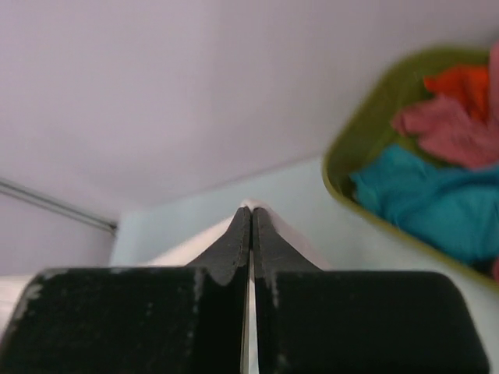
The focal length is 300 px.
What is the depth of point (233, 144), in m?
0.628
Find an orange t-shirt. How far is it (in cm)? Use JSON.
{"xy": [465, 82], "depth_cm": 47.5}
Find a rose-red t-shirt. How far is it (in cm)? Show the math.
Position in the image: (452, 128)
Edge pixels: (437, 157), (462, 107)
Apparent span = sqrt((462 - 437)**2 + (157 - 107)**2) = 56 px
Real span ~ 9.3 cm
Depth = focal length * real span / apparent span = 300 * 9.3 / 56 = 49.8 cm
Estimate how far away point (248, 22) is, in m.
0.413
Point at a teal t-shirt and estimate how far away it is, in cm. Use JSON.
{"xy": [437, 204], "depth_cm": 39.9}
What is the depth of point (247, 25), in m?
0.418
